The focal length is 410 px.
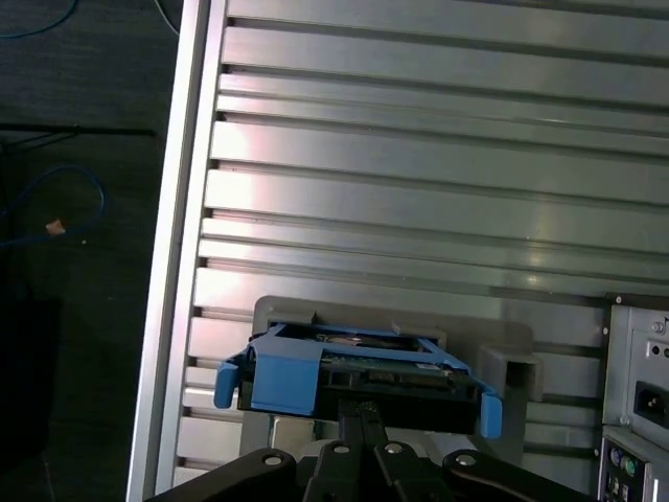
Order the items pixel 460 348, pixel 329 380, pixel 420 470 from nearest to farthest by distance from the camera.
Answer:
pixel 420 470 → pixel 329 380 → pixel 460 348

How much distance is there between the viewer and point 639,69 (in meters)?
0.330

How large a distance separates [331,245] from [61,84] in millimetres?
1262

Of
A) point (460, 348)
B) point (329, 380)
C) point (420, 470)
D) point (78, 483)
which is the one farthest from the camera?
point (78, 483)

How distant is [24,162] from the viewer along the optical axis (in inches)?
46.20

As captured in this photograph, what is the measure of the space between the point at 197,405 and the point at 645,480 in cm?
31.8

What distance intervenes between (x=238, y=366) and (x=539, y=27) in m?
0.348

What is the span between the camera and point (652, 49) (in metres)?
0.330

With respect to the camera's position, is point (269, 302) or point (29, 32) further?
point (29, 32)

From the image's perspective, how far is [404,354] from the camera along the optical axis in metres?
0.208

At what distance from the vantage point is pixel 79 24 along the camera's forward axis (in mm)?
1190

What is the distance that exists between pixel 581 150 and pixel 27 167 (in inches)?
54.34

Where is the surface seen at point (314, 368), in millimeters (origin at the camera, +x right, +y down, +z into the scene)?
(-8, 46, 169)

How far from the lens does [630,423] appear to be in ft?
0.984

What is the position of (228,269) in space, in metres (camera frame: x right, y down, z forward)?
(-0.085, 0.011, 0.332)

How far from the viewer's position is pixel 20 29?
1.192 m

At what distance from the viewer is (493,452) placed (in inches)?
12.35

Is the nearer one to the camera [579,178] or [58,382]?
[579,178]

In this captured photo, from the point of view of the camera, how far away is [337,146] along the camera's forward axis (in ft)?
1.090

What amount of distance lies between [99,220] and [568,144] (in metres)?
1.192

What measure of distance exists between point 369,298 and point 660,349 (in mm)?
206

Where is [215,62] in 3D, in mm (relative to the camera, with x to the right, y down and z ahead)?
(-97, -158, 336)

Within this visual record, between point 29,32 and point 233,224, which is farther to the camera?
point 29,32
